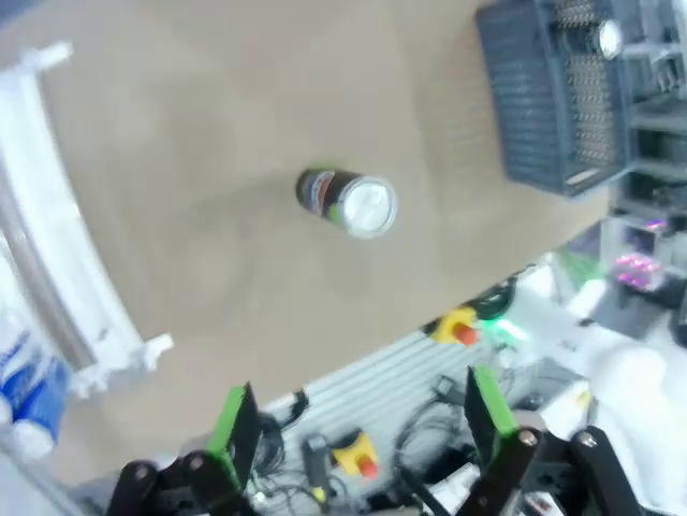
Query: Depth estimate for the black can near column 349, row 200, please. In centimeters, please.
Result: About 32.6cm
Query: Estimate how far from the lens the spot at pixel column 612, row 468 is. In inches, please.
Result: About 2.9in
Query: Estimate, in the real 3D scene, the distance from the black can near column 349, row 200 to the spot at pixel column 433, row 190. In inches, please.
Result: About 9.2in
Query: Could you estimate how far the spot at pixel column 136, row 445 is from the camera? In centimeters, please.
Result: About 45.2cm
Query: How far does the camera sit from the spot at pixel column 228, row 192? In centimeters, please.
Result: About 41.0cm
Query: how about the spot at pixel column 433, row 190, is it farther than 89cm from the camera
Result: No
